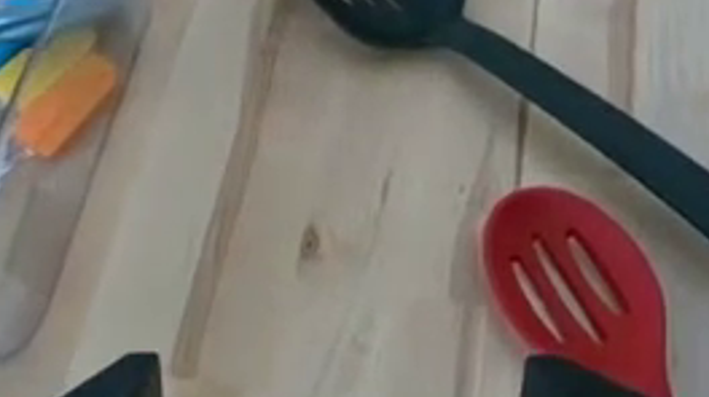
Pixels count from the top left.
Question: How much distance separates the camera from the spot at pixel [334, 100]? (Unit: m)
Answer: About 0.411 m.

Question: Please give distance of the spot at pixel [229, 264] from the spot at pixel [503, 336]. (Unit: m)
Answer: About 0.118 m.

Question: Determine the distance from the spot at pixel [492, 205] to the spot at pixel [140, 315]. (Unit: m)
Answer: About 0.155 m.

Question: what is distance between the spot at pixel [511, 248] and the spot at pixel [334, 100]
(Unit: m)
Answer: About 0.116 m.

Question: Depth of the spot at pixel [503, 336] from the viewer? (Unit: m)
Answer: About 0.338 m.

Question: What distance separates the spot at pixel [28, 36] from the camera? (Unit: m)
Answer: About 0.433 m.

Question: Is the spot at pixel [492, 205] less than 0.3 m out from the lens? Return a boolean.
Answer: False

